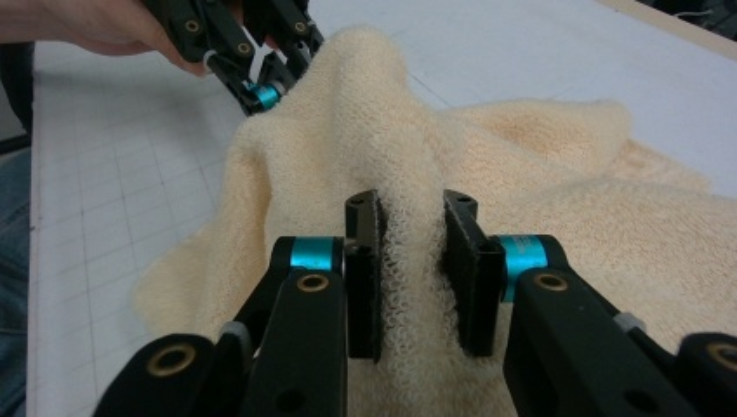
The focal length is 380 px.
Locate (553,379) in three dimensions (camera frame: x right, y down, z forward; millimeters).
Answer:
(27, 25, 54)

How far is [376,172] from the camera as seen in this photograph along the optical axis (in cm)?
11.0

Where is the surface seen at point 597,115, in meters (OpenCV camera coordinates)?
(0.121, -0.049, 0.198)

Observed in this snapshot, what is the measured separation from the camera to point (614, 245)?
143mm

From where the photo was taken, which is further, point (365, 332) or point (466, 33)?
point (466, 33)

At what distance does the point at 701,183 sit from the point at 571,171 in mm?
105

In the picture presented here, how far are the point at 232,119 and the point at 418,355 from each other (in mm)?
240

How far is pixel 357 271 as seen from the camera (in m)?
0.077

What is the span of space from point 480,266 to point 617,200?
10.9cm

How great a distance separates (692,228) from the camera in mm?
141

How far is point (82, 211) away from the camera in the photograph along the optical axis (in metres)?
0.223

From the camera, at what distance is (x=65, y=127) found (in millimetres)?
276

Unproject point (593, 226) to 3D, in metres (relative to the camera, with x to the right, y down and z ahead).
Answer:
(0.089, 0.007, 0.148)

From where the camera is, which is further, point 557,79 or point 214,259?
point 557,79

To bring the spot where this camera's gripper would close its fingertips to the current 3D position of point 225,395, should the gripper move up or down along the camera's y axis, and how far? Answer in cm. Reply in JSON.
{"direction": "down", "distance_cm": 2.1}

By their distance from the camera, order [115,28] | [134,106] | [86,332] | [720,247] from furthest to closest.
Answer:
[134,106]
[115,28]
[86,332]
[720,247]

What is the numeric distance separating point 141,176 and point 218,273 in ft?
0.447

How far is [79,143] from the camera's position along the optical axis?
26.4 centimetres

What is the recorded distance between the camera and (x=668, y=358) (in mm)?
57

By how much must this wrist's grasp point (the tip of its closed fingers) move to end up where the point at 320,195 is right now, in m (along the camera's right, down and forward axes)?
(-0.026, -0.011, 0.025)

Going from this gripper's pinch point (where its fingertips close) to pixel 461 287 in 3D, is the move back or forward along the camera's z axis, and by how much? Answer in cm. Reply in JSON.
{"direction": "back", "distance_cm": 2.7}

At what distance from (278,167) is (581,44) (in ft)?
1.019

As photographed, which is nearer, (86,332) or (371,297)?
(371,297)

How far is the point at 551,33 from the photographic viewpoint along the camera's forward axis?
13.26 inches

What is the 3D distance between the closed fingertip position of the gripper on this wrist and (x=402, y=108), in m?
0.043

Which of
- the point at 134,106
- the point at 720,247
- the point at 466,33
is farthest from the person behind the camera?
the point at 466,33
